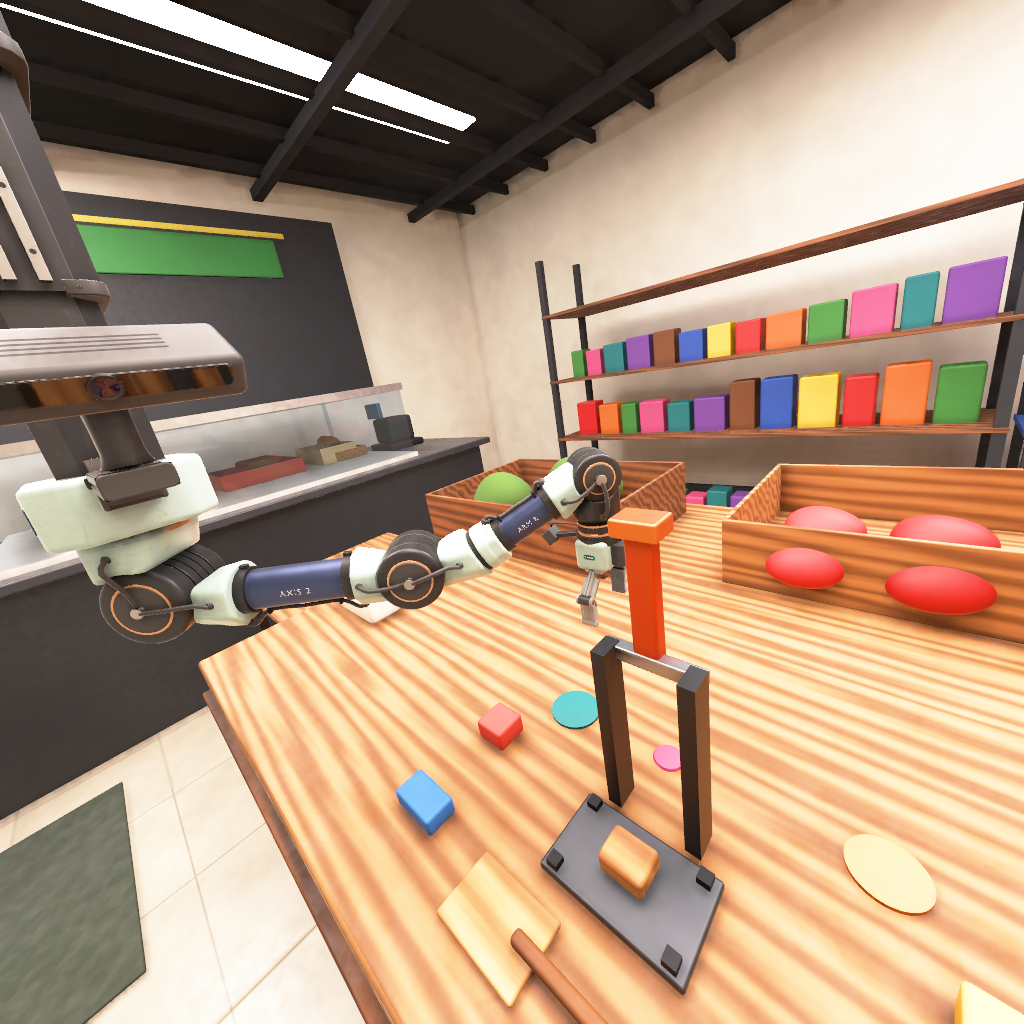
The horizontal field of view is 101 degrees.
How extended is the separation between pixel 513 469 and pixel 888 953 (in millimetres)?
1847

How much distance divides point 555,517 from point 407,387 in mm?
4645

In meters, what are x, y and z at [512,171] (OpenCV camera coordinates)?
(0.005, -3.501, 4.287)

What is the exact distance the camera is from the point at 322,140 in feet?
10.32

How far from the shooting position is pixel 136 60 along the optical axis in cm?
228.2

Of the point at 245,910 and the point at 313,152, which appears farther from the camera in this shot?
the point at 313,152

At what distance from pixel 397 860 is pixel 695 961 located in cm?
38.5

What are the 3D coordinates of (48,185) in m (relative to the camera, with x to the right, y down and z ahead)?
(-0.516, -0.363, 0.464)

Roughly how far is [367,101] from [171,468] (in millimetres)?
3691

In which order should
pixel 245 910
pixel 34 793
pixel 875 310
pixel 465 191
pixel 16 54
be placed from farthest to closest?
pixel 465 191
pixel 875 310
pixel 34 793
pixel 245 910
pixel 16 54

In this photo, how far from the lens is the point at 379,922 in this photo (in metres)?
0.52

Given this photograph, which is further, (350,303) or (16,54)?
(350,303)

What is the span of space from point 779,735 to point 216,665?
1330 millimetres

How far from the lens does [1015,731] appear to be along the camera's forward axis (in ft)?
2.01

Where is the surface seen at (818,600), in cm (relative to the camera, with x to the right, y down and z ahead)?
(71.2, 20.5, 96.8)

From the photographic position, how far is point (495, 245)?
484.3 centimetres

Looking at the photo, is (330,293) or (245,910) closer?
(245,910)

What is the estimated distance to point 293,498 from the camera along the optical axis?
246.9 cm

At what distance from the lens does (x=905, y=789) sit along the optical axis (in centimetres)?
56.5

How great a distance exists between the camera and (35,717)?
1.86 metres

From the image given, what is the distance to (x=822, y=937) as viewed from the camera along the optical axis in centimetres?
44.3

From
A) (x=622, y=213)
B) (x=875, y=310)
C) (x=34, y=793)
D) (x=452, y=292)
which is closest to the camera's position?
(x=34, y=793)

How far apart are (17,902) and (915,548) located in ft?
9.52
